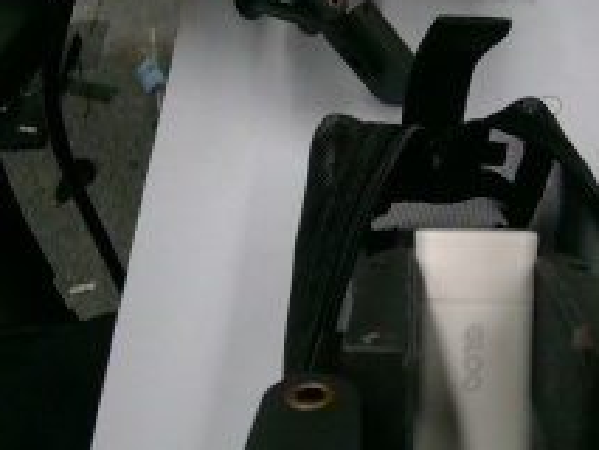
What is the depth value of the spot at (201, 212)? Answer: 233 millimeters
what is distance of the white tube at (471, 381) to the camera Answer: 89 millimeters
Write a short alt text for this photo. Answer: A white object marked GLOO sits in an open black pouch on a white table.
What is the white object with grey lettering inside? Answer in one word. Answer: Pouch
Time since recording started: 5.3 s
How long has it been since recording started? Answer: 5.3 s
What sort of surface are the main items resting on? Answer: They are on a plain white tabletop.
